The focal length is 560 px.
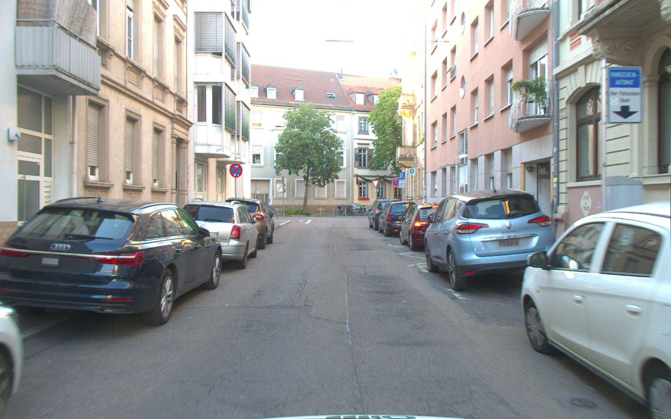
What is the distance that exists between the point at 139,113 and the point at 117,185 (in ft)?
8.90

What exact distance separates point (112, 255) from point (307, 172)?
54153 mm

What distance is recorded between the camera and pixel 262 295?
925 centimetres

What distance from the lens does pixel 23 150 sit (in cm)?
1137

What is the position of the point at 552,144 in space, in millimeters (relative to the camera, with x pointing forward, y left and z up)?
(15242, -5712, 1591)

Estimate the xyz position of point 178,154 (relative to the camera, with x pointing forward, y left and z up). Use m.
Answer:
(22.47, 6.46, 1.95)

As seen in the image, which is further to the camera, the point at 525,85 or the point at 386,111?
the point at 386,111

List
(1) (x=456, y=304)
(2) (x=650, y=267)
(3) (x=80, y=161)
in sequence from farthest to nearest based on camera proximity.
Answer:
(3) (x=80, y=161), (1) (x=456, y=304), (2) (x=650, y=267)

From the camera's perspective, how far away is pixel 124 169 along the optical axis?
1604cm

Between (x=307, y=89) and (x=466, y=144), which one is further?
(x=307, y=89)

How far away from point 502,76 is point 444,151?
10332mm

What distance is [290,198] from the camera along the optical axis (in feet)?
215

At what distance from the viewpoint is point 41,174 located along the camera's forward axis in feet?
39.9

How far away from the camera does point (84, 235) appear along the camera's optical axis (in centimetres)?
625

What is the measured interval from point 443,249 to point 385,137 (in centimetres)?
5183

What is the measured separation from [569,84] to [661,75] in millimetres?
3924

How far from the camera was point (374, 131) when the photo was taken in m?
65.5

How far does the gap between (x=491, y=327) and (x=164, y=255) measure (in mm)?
4114

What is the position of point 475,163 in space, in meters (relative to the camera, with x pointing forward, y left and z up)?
(24.13, -5.74, 1.75)

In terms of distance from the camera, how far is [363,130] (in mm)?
69480

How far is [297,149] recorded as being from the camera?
190 ft

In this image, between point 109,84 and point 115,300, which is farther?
point 109,84

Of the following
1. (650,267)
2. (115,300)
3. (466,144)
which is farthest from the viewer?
(466,144)
